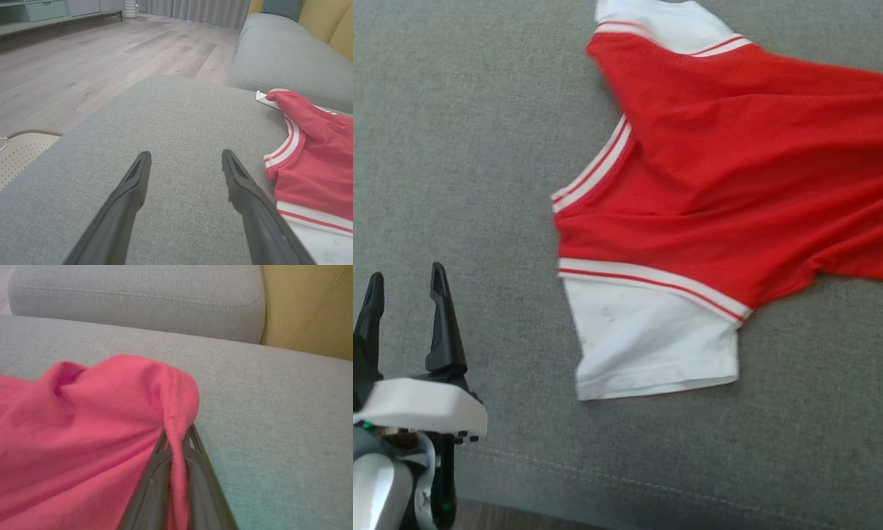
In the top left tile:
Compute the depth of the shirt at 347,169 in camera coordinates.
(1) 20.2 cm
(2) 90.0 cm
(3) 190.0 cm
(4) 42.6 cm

(1)

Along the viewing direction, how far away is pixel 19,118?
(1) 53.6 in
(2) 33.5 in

(2)

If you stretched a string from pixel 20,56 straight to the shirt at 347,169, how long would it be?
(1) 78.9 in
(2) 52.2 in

(1)

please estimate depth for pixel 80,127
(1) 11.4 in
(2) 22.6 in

(1)

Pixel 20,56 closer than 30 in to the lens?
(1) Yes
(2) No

(2)

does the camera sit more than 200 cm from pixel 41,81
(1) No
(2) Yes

(1)

